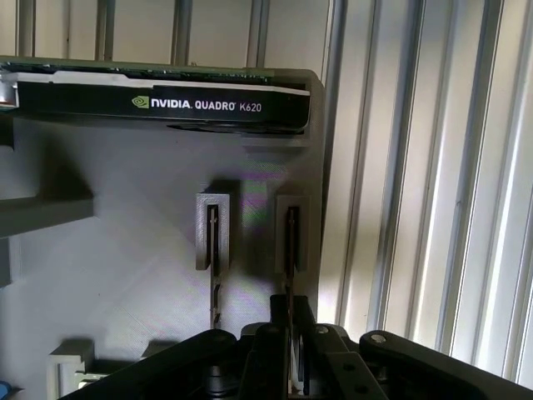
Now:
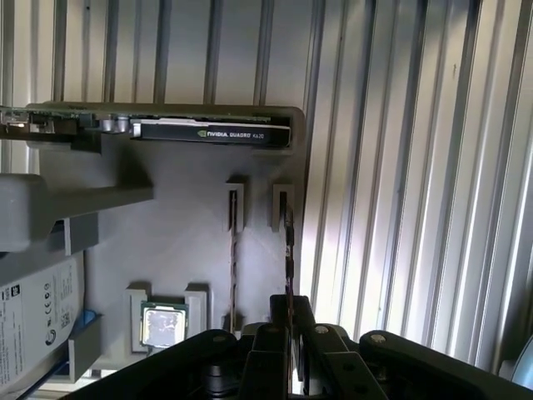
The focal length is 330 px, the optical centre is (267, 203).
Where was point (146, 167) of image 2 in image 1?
[84, 169]
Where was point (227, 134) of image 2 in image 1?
[191, 104]
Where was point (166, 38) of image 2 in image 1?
out of view
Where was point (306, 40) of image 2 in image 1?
out of view
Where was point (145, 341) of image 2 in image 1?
out of view
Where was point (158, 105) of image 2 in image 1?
hidden
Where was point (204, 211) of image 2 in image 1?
[171, 236]
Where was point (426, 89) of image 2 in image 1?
[508, 54]
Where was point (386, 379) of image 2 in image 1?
on the gripper
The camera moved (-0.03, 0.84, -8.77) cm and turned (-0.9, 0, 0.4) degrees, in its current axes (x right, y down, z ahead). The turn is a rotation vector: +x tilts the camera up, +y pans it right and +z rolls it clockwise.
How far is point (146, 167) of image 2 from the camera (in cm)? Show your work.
Match in image 1: (84, 169)
Lens distortion: small
With the camera's turn undone = (84, 169) rotated by (0.9, 0, -0.4) degrees = (83, 165)
Disparity in x = 83 - 146 = -63 px
Pixels from centre = 83 - 267 = -184 px
Depth = (focal length * move right - pixels from centre * move ahead) / disparity = (330 * (-0.03) - (-184) * (-8.77)) / (-63) = (-9.9 - 1613.68) / (-63) = -1623.58 / (-63) = 25.8 cm
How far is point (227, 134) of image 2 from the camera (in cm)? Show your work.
Match in image 1: (191, 104)
Lens distortion: small
With the camera's turn undone = (191, 104) rotated by (0.9, 0, -0.4) degrees = (190, 99)
Disparity in x = 190 - 227 = -37 px
Pixels from centre = 190 - 267 = -77 px
Depth = (focal length * move right - pixels from centre * move ahead) / disparity = (330 * (-0.03) - (-77) * (-8.77)) / (-37) = (-9.9 - 675.29) / (-37) = -685.19 / (-37) = 18.5 cm
